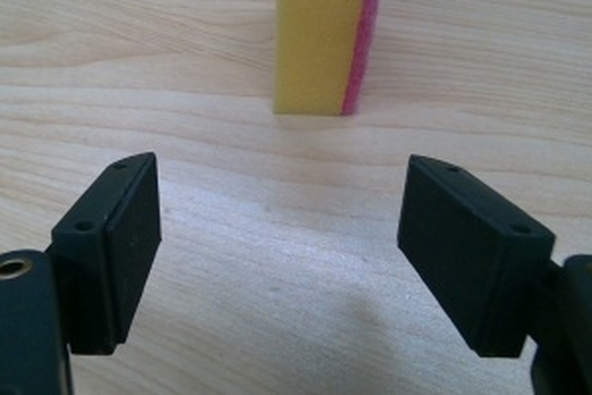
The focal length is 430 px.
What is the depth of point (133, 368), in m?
0.118
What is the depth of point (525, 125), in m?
0.156
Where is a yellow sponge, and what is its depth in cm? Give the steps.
Location: (316, 16)
Endpoints: (277, 21), (374, 25)
Apparent span = √((374 - 277)² + (25 - 21)²) = 97 px
Actual span ≈ 2.9 cm
Distance from the camera = focal length × actual span / apparent span = 430 × 2.9 / 97 = 12.9 cm
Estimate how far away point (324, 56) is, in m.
0.138
